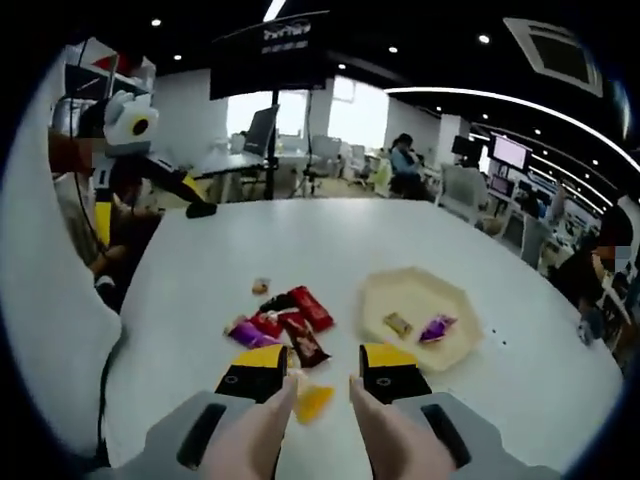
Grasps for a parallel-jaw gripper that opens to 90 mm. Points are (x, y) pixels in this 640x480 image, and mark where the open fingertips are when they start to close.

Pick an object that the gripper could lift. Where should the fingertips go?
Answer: [[421, 317], [451, 340]]

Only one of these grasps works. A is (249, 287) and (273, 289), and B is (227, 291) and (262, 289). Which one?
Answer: A

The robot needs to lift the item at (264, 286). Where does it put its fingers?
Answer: [[243, 285], [280, 289]]

